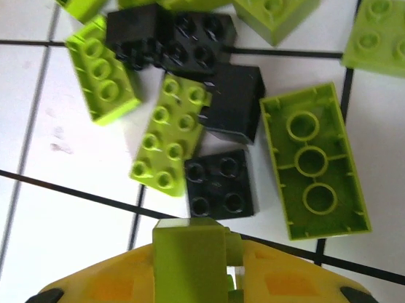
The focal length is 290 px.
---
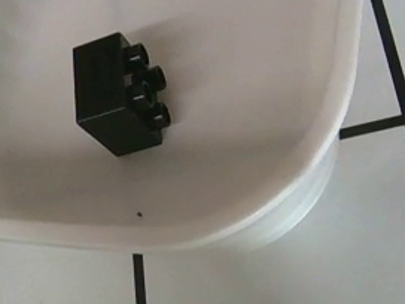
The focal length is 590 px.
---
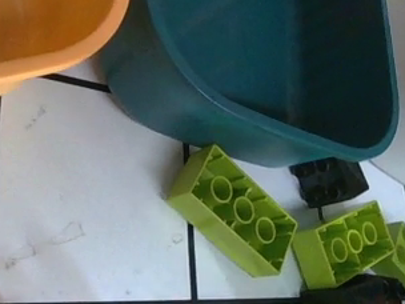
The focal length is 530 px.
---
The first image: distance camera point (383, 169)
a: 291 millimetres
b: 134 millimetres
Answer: b
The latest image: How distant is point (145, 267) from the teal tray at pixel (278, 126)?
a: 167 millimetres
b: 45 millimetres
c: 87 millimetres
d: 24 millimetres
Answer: c
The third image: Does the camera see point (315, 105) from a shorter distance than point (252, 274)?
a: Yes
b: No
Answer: b
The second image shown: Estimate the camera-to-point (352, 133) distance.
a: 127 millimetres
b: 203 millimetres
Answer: b
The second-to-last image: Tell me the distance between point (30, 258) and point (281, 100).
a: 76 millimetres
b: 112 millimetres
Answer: b
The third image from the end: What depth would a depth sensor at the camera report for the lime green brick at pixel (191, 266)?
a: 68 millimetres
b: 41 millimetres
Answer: a
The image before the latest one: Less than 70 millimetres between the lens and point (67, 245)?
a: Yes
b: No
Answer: b
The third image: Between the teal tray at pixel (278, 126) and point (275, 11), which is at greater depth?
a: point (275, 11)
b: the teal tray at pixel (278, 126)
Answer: a
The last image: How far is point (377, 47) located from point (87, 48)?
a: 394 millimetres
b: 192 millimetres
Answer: b
